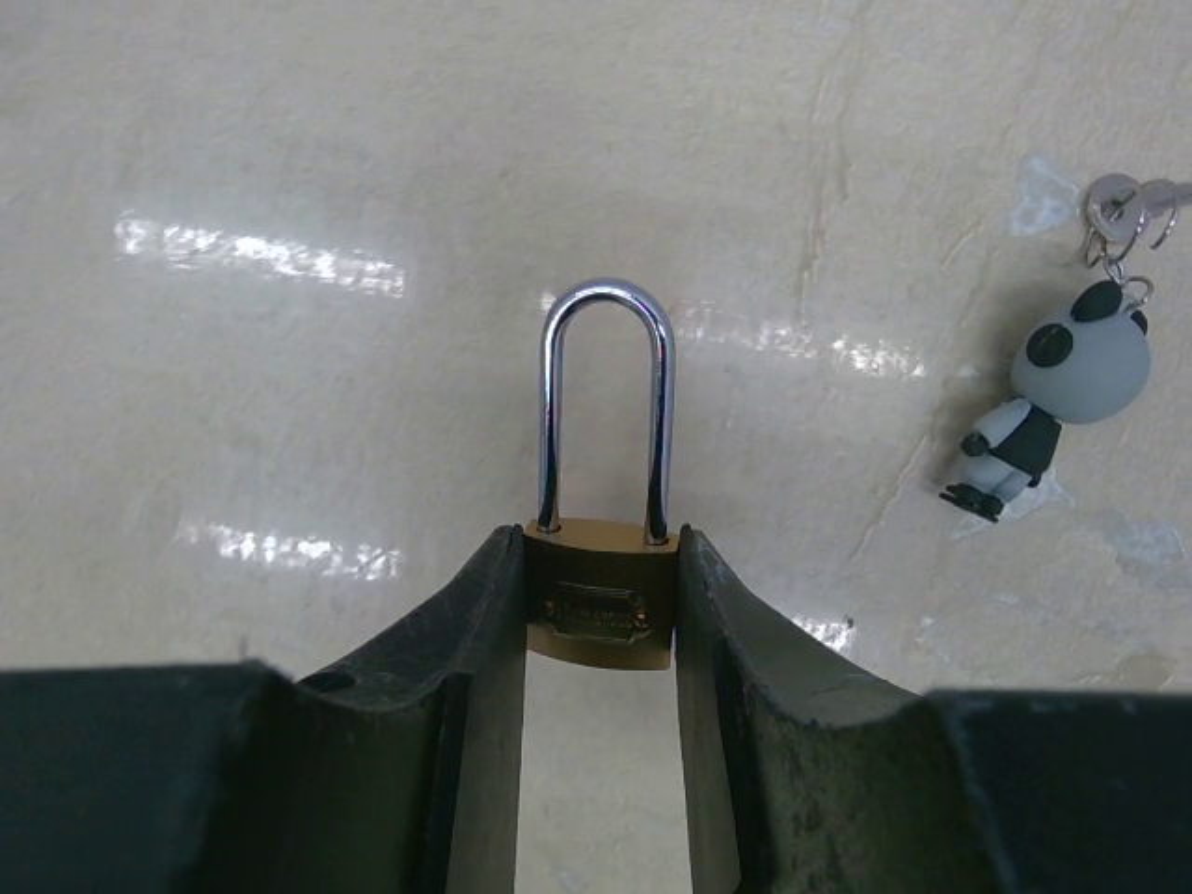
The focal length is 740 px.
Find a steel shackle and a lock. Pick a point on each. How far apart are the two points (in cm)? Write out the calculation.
Steel shackle: at (623, 293), depth: about 14.1 cm
Lock: at (602, 576), depth: about 13.8 cm
Difference across the image: about 5.4 cm
Depth difference = 14.1 - 13.8 = 0.3 cm
Total distance = sqrt(difference across the image^2 + depth difference^2) = sqrt(5.4^2 + 0.3^2) = 5.4 cm
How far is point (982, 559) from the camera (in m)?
0.187
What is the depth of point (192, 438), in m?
0.180
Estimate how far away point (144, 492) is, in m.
0.182
